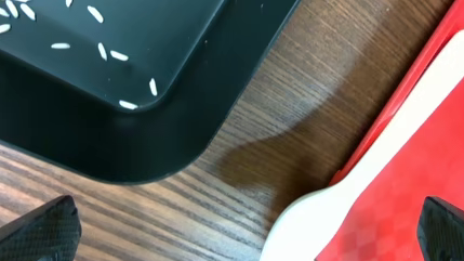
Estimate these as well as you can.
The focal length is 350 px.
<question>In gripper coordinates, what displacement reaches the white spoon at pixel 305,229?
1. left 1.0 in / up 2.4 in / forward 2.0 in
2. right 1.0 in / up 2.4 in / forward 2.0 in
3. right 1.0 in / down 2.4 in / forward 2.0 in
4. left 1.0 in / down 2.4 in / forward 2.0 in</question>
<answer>3</answer>
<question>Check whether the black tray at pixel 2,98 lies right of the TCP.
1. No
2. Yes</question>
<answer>1</answer>
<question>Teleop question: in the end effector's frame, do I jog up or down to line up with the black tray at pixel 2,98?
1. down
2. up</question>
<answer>2</answer>
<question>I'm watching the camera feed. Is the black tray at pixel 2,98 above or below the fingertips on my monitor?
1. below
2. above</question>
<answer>2</answer>
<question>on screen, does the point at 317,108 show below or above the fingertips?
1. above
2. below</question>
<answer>1</answer>
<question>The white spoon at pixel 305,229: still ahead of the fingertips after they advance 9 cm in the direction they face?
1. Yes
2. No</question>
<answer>2</answer>
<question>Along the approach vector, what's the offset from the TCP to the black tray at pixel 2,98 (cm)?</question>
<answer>2.0 cm</answer>
